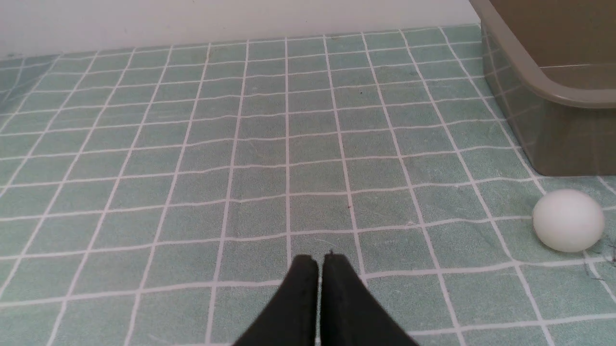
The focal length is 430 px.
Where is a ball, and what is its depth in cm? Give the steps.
Pixel: (568, 220)
Opposite edges: (568, 189), (568, 252)
Span in the image = 252 − 189 = 63 px
Real span ≈ 4.0 cm
Distance from the camera = focal length × real span / span in the image = 430 × 4.0 / 63 = 27.3 cm
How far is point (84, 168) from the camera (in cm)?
37.6
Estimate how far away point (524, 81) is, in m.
0.28
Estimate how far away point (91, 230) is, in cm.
32.1
